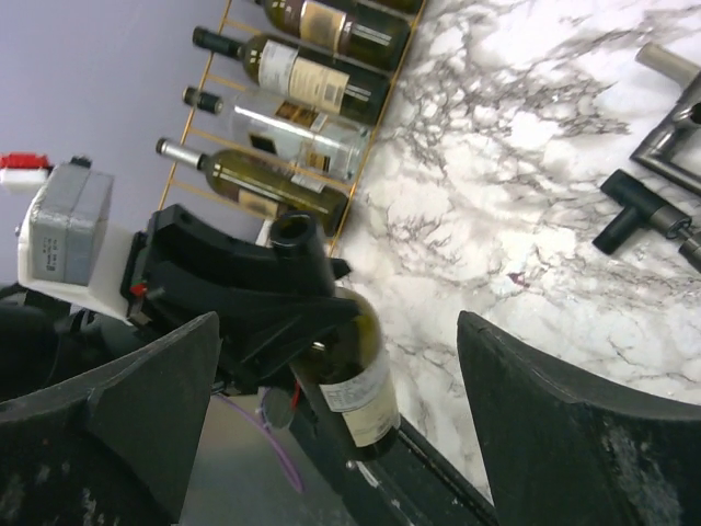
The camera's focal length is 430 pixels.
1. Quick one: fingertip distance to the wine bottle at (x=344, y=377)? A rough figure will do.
Roughly 16 centimeters
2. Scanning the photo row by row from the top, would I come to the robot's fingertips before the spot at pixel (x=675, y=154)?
No
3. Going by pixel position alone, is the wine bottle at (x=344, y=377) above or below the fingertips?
Below
